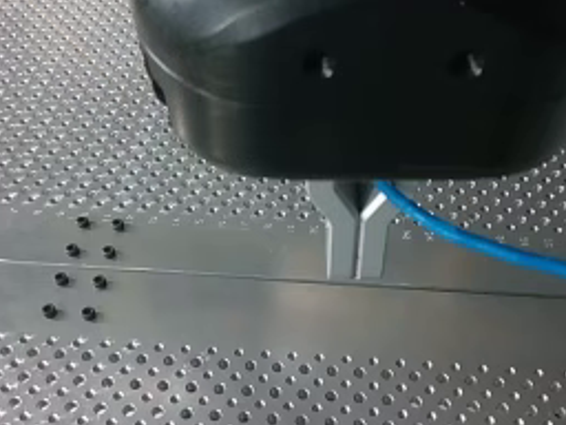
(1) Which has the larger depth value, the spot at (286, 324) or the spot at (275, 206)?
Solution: the spot at (275, 206)
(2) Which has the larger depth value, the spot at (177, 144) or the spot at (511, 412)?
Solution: the spot at (177, 144)
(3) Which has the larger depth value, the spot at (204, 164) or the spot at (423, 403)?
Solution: the spot at (204, 164)
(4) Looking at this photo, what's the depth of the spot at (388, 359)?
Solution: about 492 mm
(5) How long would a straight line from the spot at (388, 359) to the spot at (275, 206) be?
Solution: about 175 mm
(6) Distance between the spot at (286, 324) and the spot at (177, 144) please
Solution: about 228 mm
